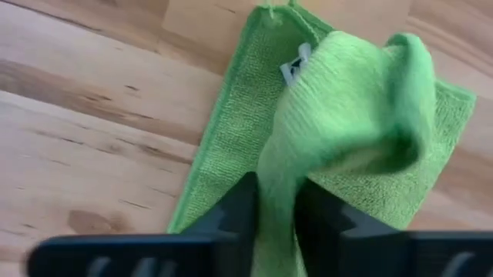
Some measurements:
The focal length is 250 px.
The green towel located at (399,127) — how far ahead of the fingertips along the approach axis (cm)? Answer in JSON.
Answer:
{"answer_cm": 0.9}
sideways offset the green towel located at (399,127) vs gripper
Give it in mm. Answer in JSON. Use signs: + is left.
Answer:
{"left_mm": -55}
